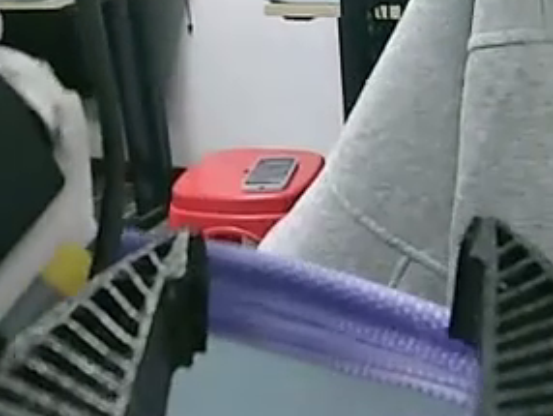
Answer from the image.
In this picture, how far from the camera is the point at <430, 238>?
A. 47.6 cm
B. 22.1 cm
C. 10.2 cm
D. 4.7 cm
A
In this picture, how far from the camera is the point at <463, 204>?
A. 19.0 cm
B. 12.4 cm
C. 29.2 cm
D. 44.9 cm
D
In this picture, how far from the camera is the point at <523, 12>?
A. 83.0 cm
B. 41.4 cm
C. 20.6 cm
B
In this picture, how far from the camera is the point at <99, 389>?
A. 19.3 cm
B. 9.9 cm
B
